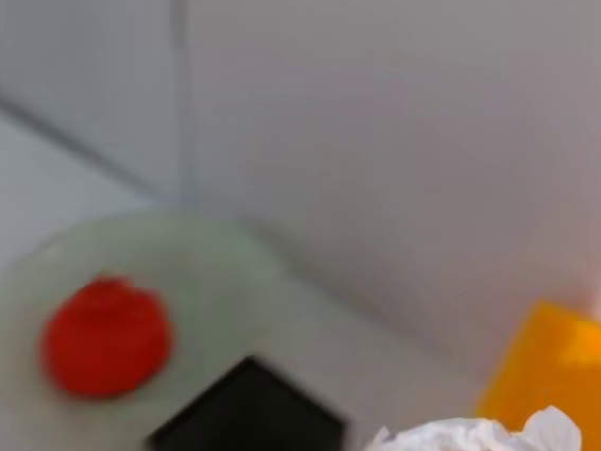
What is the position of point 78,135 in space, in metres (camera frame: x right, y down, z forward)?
(-0.244, -0.099, 0.721)

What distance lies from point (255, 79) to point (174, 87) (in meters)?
0.11

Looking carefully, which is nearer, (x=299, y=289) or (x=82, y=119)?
(x=299, y=289)

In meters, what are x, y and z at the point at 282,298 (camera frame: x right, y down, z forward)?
(-0.015, 0.060, 0.525)

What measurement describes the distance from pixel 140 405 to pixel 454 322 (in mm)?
234

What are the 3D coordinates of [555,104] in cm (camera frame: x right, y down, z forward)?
(14.1, -6.7, 35.7)

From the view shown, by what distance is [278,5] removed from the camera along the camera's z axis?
461 mm

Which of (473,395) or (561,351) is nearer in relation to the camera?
(561,351)

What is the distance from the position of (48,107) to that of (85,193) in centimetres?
16.5

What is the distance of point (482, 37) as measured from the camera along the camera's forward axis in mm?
368

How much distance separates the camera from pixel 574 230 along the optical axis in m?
0.38

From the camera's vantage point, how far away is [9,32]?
2.400 ft

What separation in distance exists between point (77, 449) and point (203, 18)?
331mm

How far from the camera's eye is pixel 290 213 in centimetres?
54.6

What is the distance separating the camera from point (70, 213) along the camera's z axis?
617 mm

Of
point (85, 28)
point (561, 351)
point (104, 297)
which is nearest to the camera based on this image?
point (561, 351)

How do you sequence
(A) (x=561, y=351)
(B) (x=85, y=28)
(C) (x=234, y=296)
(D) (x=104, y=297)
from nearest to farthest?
(A) (x=561, y=351) → (D) (x=104, y=297) → (C) (x=234, y=296) → (B) (x=85, y=28)

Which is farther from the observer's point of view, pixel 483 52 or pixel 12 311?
pixel 12 311

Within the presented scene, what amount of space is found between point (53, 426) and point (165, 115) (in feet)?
0.98

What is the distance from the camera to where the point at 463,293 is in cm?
46.1

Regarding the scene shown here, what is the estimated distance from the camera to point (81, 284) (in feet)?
1.64

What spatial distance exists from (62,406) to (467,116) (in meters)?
0.33

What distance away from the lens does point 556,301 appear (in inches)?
15.96
